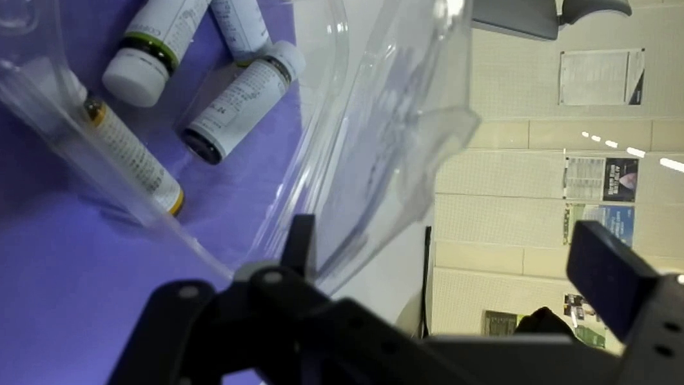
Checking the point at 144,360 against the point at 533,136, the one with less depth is the point at 144,360.
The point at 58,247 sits 0.20 meters from the camera.
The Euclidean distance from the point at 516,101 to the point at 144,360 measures 4.50 meters.
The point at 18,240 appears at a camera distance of 0.18 meters.
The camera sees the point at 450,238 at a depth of 4.60 meters.
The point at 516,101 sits 4.21 meters from the camera.
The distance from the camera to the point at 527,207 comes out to 4.33 meters.
